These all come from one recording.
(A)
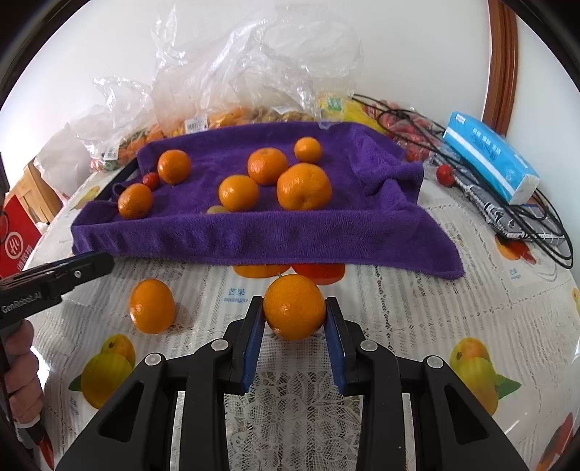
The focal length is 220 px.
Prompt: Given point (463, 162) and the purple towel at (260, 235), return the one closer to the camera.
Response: the purple towel at (260, 235)

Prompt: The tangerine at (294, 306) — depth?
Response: approximately 0.101 m

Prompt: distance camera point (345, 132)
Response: approximately 0.269 m

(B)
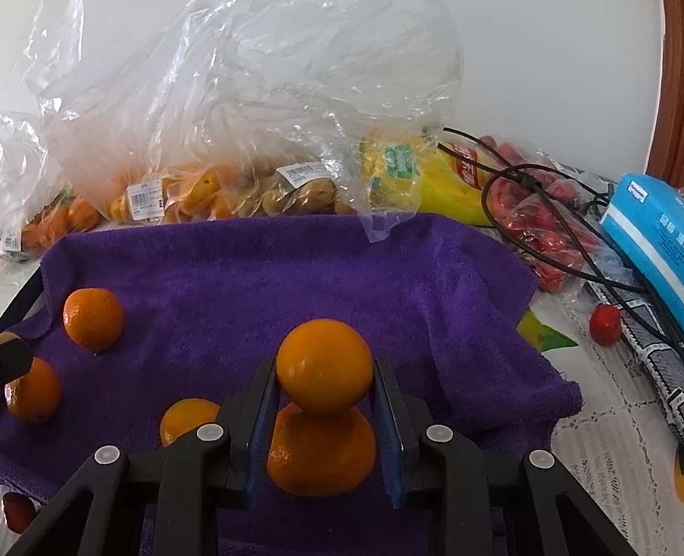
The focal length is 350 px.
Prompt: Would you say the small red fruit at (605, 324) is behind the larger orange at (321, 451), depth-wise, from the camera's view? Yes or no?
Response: yes

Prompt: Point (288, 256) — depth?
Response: approximately 0.243 m

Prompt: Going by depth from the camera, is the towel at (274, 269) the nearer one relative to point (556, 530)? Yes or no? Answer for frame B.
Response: no

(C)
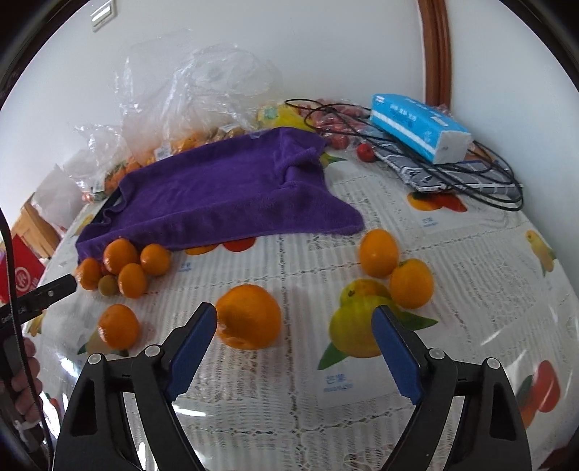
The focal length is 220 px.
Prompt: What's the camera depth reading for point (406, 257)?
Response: approximately 0.172 m

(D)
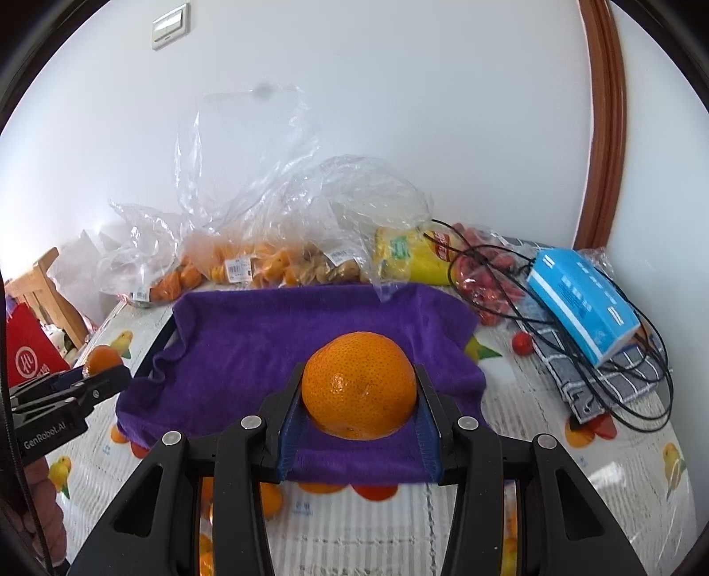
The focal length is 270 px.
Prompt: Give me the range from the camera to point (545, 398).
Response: approximately 0.219 m

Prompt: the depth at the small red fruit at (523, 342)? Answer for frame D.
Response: approximately 0.263 m

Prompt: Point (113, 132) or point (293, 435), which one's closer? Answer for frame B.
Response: point (293, 435)

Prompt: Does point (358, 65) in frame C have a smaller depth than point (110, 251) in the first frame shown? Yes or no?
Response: no

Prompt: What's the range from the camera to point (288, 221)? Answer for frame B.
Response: approximately 0.235 m

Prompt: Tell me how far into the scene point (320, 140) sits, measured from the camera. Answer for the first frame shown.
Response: approximately 0.282 m

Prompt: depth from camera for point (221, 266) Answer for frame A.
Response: approximately 0.162 m

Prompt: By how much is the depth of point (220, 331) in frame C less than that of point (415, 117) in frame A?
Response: 0.167 m

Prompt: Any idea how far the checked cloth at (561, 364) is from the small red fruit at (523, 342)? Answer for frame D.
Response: approximately 0.053 m

